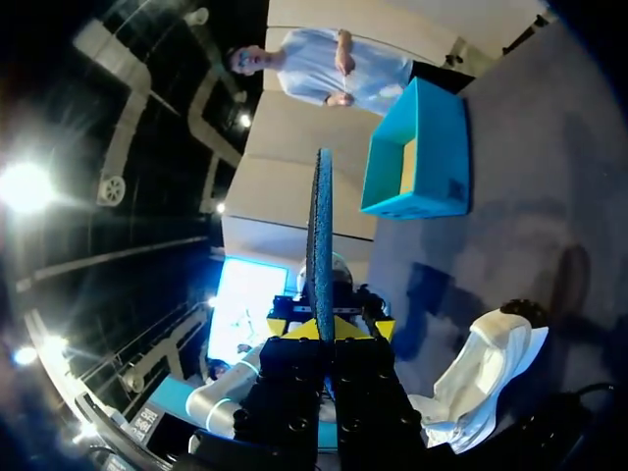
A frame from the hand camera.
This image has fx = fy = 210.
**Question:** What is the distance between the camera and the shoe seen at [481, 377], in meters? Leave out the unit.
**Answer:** 0.194

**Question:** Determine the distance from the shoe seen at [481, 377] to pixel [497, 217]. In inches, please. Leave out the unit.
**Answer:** 10.4

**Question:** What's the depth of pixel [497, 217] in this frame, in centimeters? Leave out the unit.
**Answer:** 26.6

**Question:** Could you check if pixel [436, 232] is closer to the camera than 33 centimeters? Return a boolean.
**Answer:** false

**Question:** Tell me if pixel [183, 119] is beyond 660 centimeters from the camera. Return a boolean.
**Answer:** false

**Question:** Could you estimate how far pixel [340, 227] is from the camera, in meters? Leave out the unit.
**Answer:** 1.875

